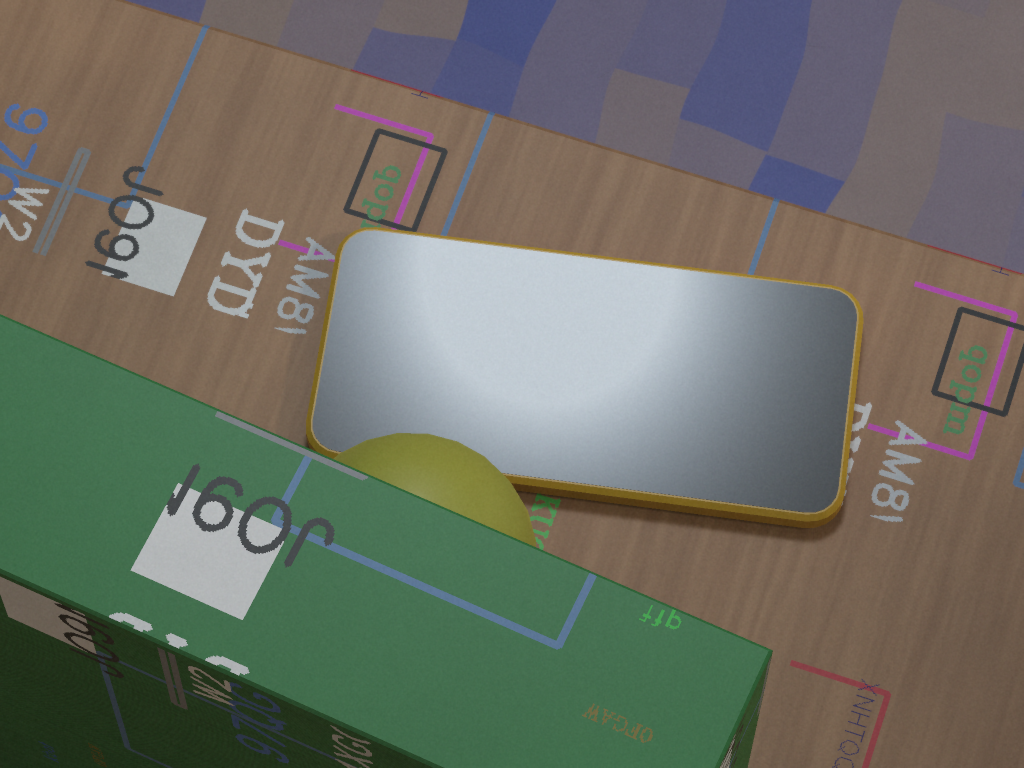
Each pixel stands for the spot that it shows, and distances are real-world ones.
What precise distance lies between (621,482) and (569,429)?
0.022 metres

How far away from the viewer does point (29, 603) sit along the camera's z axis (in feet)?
2.628

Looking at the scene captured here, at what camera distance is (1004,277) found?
1018 mm

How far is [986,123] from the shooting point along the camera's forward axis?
204.4 cm

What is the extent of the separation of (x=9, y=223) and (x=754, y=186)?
1045 millimetres

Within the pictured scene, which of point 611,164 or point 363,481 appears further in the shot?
point 611,164

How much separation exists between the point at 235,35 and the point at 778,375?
0.196m

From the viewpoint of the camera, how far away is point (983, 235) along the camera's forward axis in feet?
6.610

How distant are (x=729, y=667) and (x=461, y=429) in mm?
223

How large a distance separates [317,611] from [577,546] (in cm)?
20.7

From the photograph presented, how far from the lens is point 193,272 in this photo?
40.06 inches

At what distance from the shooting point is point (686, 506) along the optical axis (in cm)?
98.2

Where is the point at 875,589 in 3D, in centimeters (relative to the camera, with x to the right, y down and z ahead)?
(10.1, 5.7, 97.9)

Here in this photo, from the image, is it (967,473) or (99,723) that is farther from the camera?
(967,473)

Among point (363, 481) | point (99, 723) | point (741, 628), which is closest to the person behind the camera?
point (363, 481)

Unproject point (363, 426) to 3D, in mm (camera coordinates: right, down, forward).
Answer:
(-42, 12, 989)

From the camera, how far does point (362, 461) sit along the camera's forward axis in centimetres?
93.2

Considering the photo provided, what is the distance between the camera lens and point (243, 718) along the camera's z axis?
805 millimetres

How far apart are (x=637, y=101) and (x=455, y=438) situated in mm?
1080

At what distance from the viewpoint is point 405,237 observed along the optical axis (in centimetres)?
101.3

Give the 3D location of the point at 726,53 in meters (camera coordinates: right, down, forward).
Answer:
(0.126, -0.194, 2.062)

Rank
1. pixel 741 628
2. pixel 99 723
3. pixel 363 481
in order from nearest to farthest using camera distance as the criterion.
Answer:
pixel 363 481 → pixel 99 723 → pixel 741 628

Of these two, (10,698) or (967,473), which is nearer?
(10,698)
